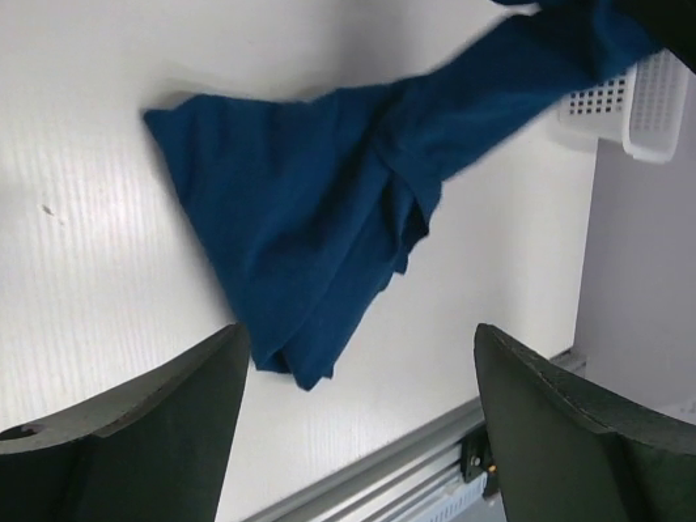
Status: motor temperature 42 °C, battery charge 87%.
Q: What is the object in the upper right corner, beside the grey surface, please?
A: A white plastic basket
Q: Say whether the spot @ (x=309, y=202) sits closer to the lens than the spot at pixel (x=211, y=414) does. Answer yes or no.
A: No
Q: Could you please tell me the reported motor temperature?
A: The reported motor temperature is 42 °C.
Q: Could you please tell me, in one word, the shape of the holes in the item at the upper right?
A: Rectangular
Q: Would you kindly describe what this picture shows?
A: A dark blue cloth lies partly spread on a white surface and is lifted toward the upper right, with dark gripper fingers at the bottom and a white plastic basket at the upper right.
